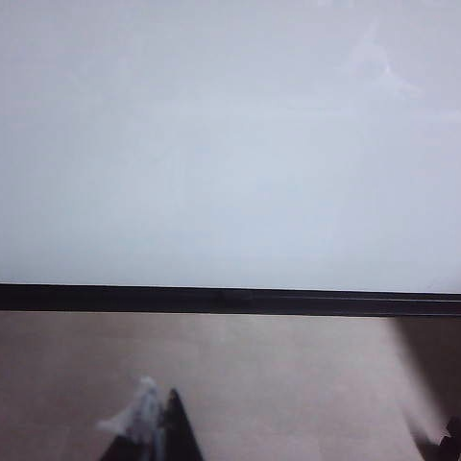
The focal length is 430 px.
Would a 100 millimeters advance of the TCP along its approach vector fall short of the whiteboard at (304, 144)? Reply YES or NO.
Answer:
YES.
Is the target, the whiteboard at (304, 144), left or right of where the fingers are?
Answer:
Right.
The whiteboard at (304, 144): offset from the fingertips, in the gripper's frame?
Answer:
100 millimeters to the right, then 46 millimeters down, then 329 millimeters forward.
